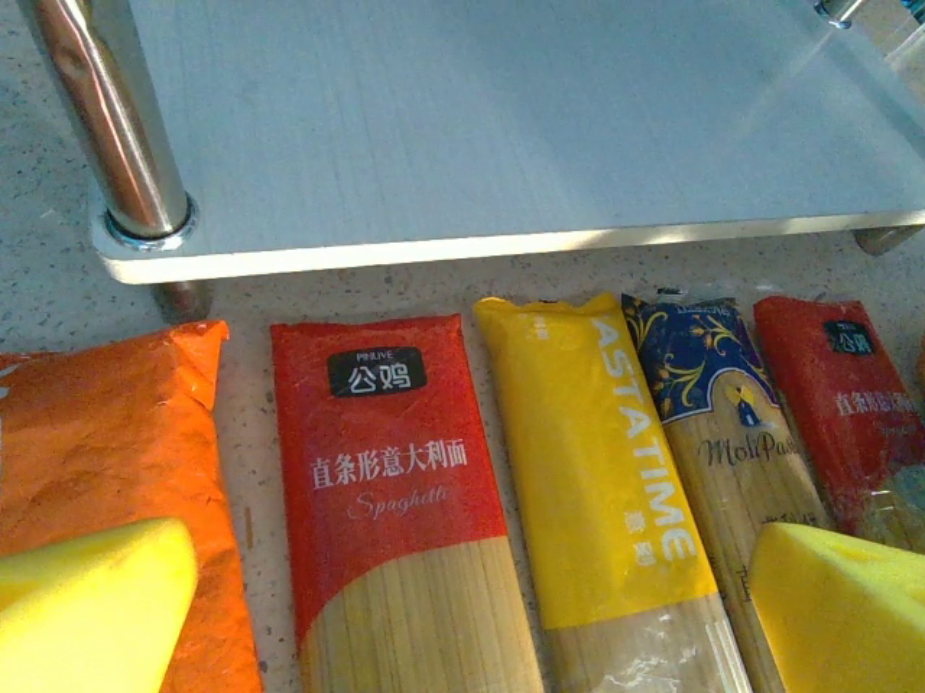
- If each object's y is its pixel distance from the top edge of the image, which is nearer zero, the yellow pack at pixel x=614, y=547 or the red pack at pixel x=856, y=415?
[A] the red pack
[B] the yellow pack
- A
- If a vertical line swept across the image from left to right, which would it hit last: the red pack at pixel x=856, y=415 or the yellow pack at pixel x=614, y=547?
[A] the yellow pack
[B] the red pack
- B
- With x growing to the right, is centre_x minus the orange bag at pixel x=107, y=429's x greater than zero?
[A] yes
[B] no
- A
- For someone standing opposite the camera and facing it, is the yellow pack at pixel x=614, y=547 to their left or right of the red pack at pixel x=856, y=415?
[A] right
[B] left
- A
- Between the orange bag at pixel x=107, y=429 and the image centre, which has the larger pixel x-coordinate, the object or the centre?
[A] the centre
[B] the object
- A
